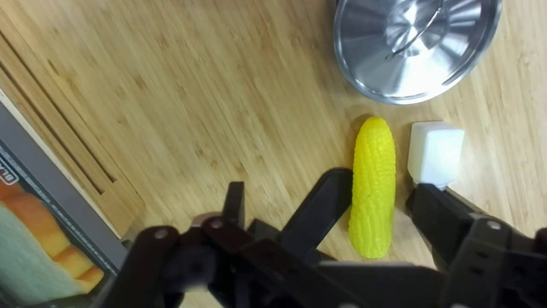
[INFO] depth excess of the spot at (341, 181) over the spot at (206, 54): 1.8 in
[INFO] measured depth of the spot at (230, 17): 11.4 in
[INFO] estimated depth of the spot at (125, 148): 13.3 in
